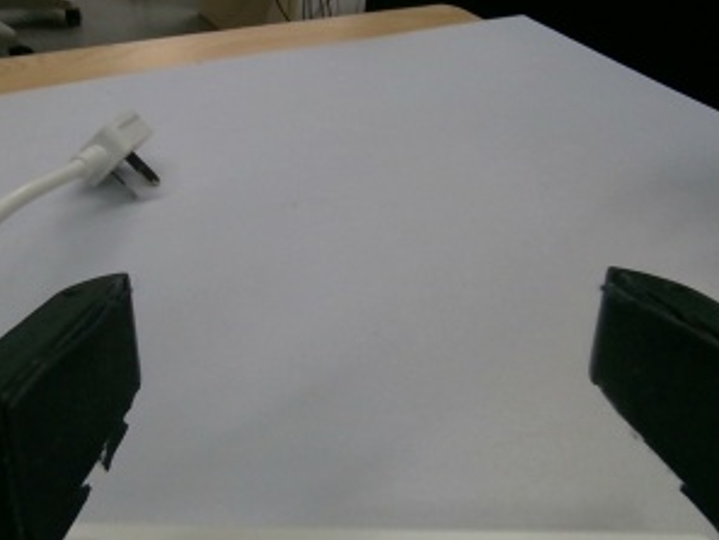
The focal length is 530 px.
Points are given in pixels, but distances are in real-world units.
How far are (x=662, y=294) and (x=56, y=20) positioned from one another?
202.3cm

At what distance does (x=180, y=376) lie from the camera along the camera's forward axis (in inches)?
7.77

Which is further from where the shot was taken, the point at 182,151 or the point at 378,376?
the point at 182,151

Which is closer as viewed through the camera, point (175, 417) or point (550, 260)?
point (175, 417)

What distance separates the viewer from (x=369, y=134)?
352 millimetres

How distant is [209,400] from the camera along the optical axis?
0.192 m

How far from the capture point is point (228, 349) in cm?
21.0

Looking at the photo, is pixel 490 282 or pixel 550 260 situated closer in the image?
pixel 490 282

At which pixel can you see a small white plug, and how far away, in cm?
[122, 148], 24.1 cm

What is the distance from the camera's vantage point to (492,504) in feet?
0.619

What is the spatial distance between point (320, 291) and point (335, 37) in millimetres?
340

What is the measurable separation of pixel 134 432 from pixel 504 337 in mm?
162

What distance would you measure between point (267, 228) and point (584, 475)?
175 mm

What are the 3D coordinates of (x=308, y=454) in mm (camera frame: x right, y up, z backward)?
(-18, -66, -187)

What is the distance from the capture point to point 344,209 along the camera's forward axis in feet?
0.951

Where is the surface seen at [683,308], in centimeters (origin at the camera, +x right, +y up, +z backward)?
(4.7, -0.6, -8.1)

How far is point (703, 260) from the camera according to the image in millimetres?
322

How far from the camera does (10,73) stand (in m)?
0.353
